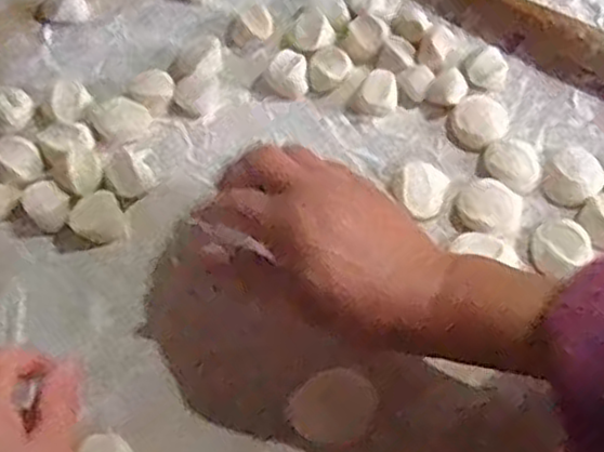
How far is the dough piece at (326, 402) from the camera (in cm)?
42.2
